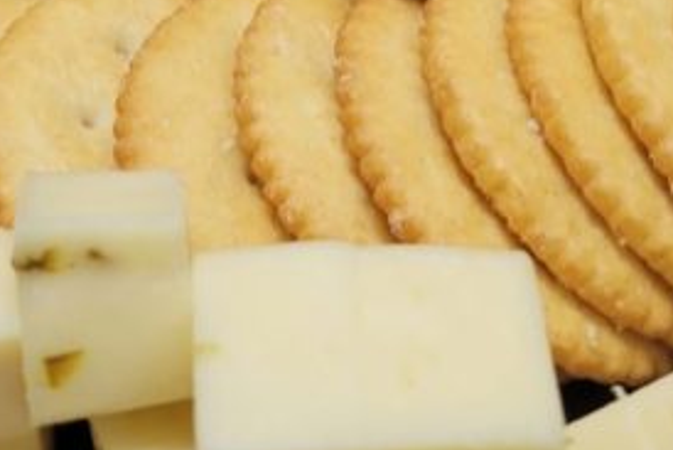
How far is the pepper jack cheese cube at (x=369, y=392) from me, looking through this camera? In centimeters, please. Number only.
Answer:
27.7
